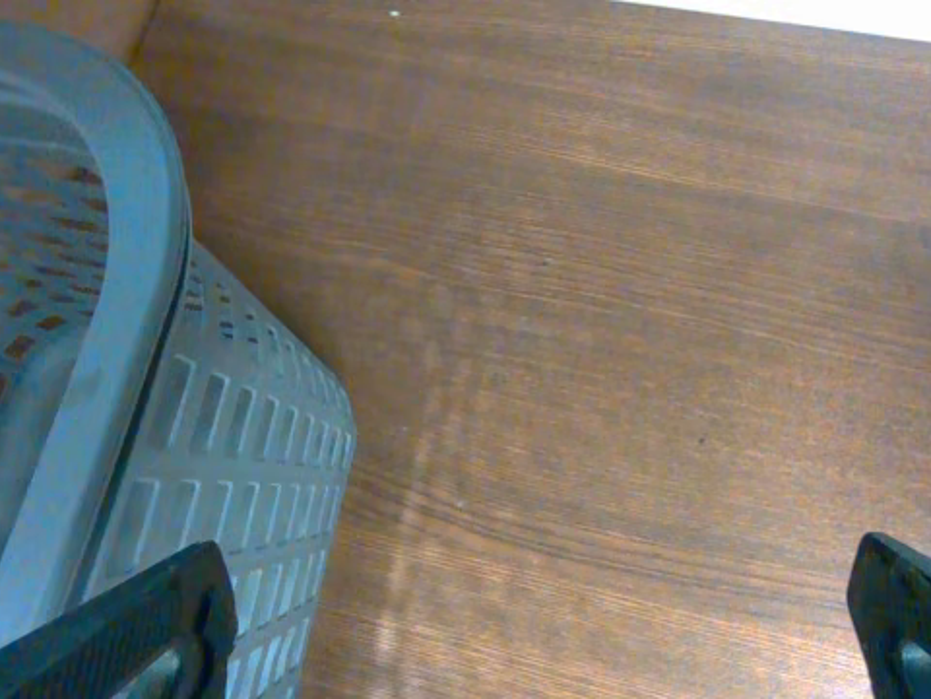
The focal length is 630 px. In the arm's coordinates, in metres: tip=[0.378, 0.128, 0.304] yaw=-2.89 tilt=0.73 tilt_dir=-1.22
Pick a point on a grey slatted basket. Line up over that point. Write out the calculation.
Grey slatted basket: pixel (140, 418)
Going straight down, the gripper lands at: (585, 539)
Error right in the image ≈ -0.102 m
Error up in the image ≈ 0.031 m
Image right, in the arm's axes = (cos(yaw), sin(yaw)) = (cos(-2.89), sin(-2.89)) = (-0.969, -0.249)
Image up, in the arm's axes = (-sin(yaw), cos(yaw)) = (0.249, -0.969)
Move = error right × image right + error up × image up = -0.102 × (-0.969, -0.249) + 0.031 × (0.249, -0.969) = (0.107, -0.005) m
New position = tip + move = (0.378, 0.128) + (0.107, -0.005) = (0.485, 0.123) m
Distance to move = √(0.107² + (-0.005)²) = 0.107 m
Lined up before moving (within 0.02 m)? 0.107 ≥ 0.02, so no
